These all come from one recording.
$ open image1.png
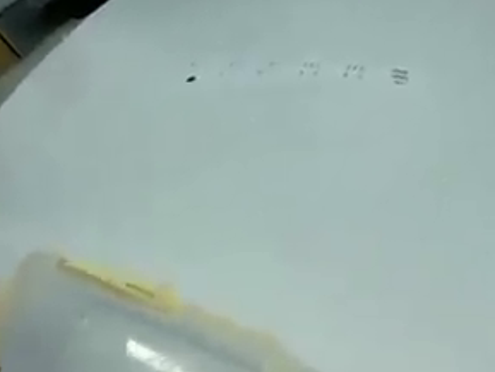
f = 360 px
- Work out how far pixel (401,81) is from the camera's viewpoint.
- Judging by eye, pixel (401,81) is 29.8 cm from the camera.
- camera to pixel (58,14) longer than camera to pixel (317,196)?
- yes
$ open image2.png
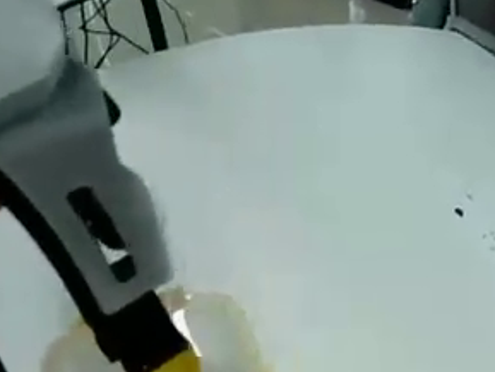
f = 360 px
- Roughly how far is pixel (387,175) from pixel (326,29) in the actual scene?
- distance from pixel (387,175) to pixel (326,29) is roughly 44.3 cm
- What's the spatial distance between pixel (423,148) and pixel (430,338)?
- The estimated distance from pixel (430,338) to pixel (423,148) is 22.9 cm.
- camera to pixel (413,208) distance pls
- The z-distance from the camera to pixel (413,208) is 30.9 cm.
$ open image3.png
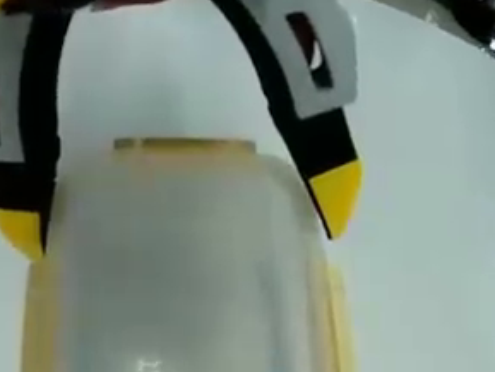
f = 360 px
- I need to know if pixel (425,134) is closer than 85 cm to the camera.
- yes
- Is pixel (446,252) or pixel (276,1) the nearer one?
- Out of pixel (446,252) and pixel (276,1), closest to the camera is pixel (276,1).
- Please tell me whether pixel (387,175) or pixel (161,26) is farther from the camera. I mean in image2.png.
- Checking pixel (387,175) against pixel (161,26), the farther from the camera turns out to be pixel (161,26).
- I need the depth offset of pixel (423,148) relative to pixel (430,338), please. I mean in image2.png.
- Measured from the camera, pixel (423,148) sits behind pixel (430,338) by 15.8 cm.
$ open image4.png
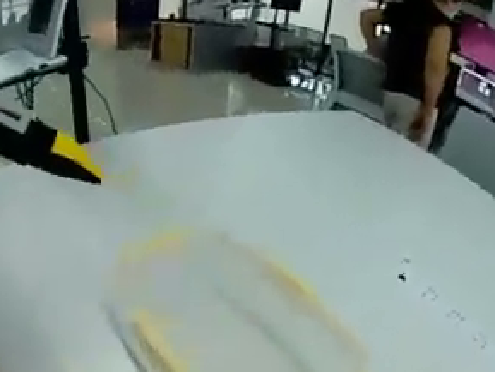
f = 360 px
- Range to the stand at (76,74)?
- From the lens, the stand at (76,74) is about 73.6 cm away.
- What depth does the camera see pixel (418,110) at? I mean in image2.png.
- From the lens, pixel (418,110) is about 44.0 cm away.
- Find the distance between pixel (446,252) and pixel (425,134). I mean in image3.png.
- In the real scene, pixel (446,252) and pixel (425,134) are separated by 13.7 cm, point to point.
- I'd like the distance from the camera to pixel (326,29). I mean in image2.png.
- The estimated depth of pixel (326,29) from the camera is 66.4 cm.
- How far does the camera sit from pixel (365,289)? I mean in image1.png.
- The z-distance from the camera to pixel (365,289) is 19.0 cm.
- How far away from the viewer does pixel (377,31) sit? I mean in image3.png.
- The estimated depth of pixel (377,31) from the camera is 47.6 cm.
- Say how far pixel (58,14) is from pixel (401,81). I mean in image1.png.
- The direct distance between pixel (58,14) and pixel (401,81) works out to 490.5 cm.
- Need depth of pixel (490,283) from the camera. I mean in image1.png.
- In camera coordinates, pixel (490,283) has a depth of 17.2 cm.
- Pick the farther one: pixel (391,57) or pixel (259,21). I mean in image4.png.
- Between pixel (391,57) and pixel (259,21), the greater distance from the camera belongs to pixel (259,21).
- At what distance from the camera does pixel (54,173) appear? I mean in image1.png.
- Seen from the camera, pixel (54,173) lies at a depth of 35.4 cm.
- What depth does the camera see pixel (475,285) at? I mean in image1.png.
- The estimated depth of pixel (475,285) from the camera is 17.4 cm.
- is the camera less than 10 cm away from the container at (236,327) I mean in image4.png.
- no
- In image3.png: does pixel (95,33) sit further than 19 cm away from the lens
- yes
